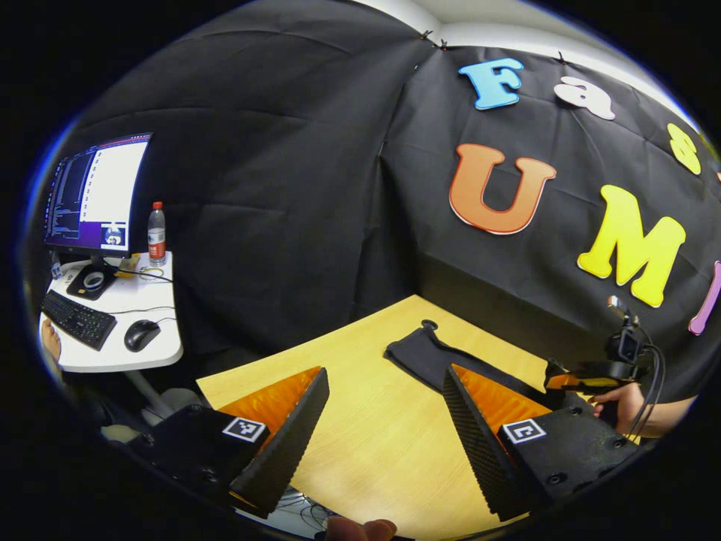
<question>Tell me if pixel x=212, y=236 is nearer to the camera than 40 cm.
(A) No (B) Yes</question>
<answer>(A) No</answer>
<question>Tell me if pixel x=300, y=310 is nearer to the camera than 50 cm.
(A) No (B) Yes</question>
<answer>(A) No</answer>
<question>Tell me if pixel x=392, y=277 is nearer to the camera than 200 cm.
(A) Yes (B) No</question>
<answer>(A) Yes</answer>
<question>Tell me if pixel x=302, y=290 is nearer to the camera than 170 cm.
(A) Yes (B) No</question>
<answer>(A) Yes</answer>
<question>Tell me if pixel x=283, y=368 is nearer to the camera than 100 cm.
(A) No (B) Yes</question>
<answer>(B) Yes</answer>
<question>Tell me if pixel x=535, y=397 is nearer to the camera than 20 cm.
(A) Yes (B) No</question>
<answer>(B) No</answer>
